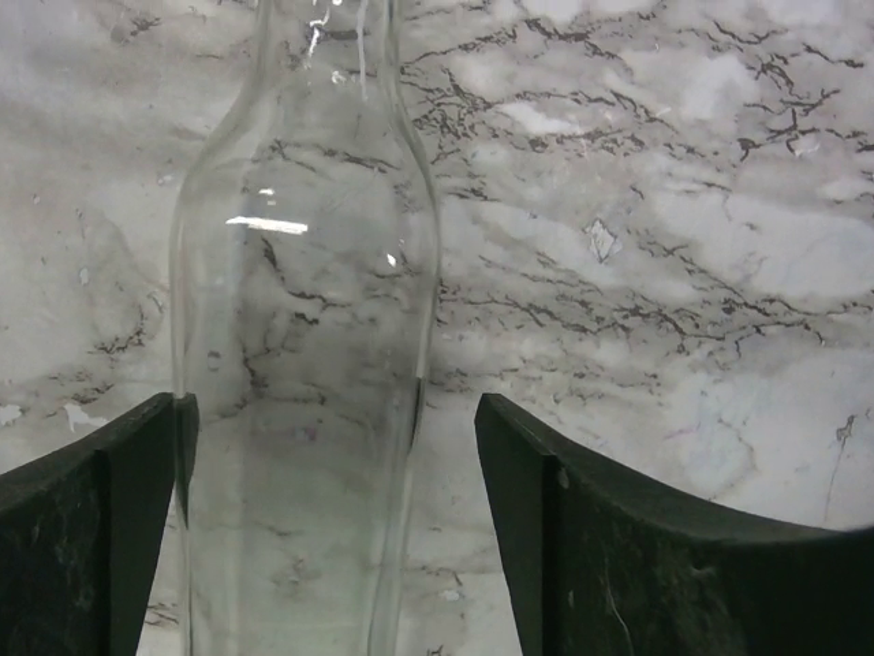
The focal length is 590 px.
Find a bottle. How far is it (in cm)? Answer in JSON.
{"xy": [303, 263], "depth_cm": 16.3}
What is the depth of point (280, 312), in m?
0.17
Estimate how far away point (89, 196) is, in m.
0.16
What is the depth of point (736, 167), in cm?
15.4
